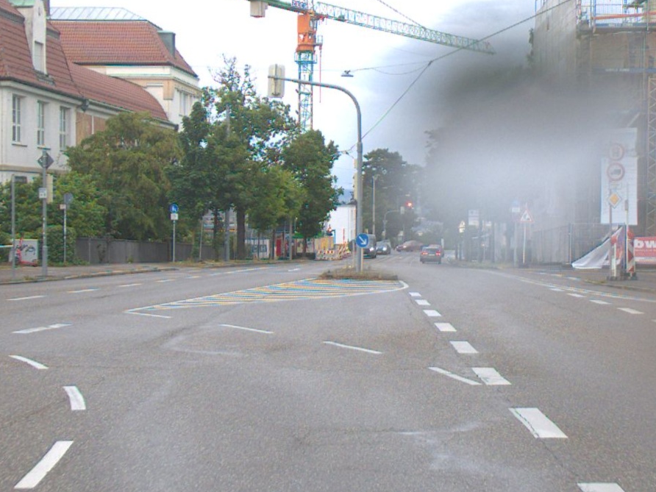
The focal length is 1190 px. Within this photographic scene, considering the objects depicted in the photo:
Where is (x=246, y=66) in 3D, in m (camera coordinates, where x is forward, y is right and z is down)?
(79.94, -5.44, -11.47)

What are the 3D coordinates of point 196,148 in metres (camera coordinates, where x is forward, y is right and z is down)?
(61.38, -6.73, -4.77)

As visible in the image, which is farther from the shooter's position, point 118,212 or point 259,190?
point 259,190

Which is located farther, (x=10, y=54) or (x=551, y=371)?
(x=10, y=54)

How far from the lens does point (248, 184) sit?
69486 millimetres

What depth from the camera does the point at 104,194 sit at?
62.1 m

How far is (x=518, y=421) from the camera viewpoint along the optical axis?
30.0 ft

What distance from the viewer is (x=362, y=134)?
37.5m

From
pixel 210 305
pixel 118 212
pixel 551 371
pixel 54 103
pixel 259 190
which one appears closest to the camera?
pixel 551 371

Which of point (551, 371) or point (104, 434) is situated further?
point (551, 371)

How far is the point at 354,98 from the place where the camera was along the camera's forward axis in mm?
37435

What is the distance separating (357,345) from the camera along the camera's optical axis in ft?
50.1

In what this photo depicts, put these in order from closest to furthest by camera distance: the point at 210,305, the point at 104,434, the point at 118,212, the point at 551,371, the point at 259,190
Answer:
the point at 104,434, the point at 551,371, the point at 210,305, the point at 118,212, the point at 259,190

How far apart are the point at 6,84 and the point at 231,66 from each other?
21.1 meters

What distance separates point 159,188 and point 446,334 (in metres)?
49.3

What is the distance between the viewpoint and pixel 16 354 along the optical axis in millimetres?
14028

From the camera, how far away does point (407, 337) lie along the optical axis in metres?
16.1

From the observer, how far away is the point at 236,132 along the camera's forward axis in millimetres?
75455

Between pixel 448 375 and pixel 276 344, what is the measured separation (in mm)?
3457

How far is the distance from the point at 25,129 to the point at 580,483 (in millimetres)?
60780

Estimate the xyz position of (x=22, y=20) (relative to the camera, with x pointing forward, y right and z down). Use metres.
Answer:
(65.45, -16.59, -11.73)

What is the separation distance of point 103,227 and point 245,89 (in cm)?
2525

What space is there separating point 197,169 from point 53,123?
468 inches
